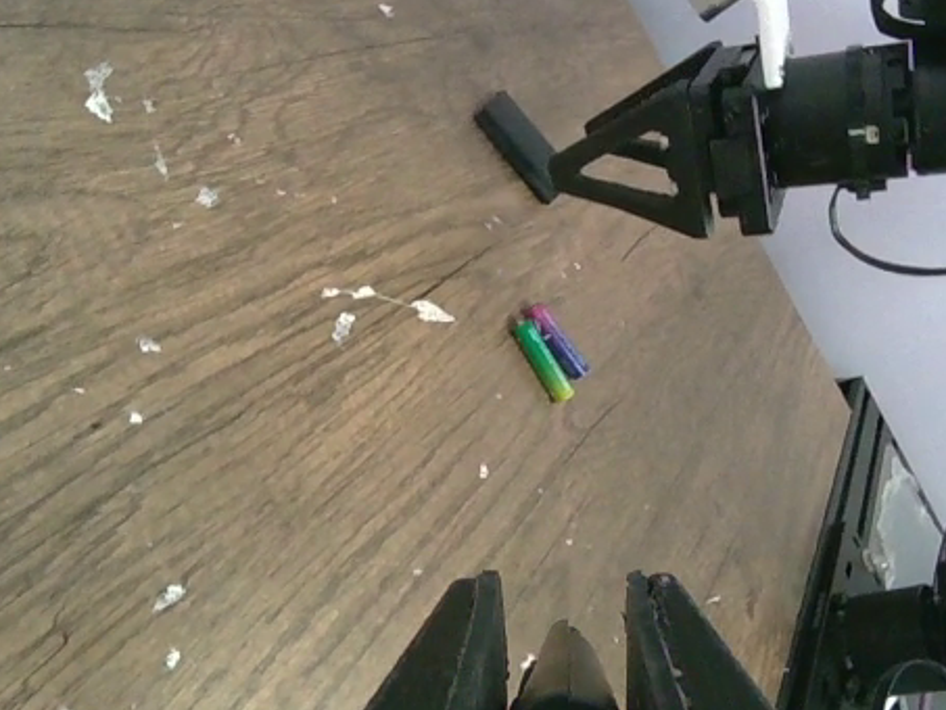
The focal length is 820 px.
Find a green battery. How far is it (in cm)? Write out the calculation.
Location: (529, 337)
Edges: (518, 322), (565, 399)
Size in pixels = sqrt((565 - 518)^2 + (399 - 322)^2) = 90 px
Actual size: about 4.3 cm
Depth = focal length * actual size / size in pixels = 820 * 4.3 / 90 = 39.2 cm
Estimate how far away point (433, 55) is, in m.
0.426
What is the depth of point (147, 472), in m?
0.236
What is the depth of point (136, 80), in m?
0.281
